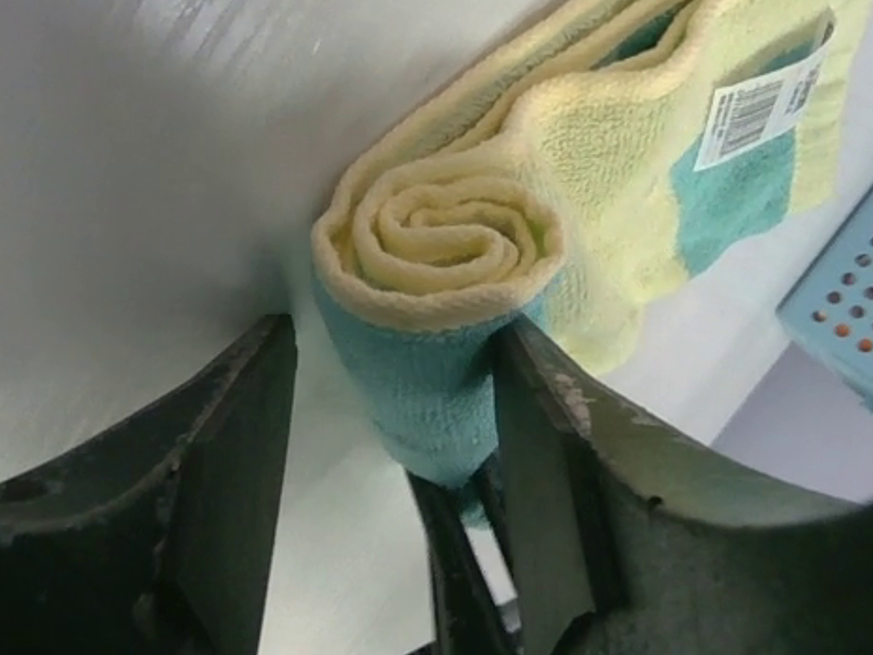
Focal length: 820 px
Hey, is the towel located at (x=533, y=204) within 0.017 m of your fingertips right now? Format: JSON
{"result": false}

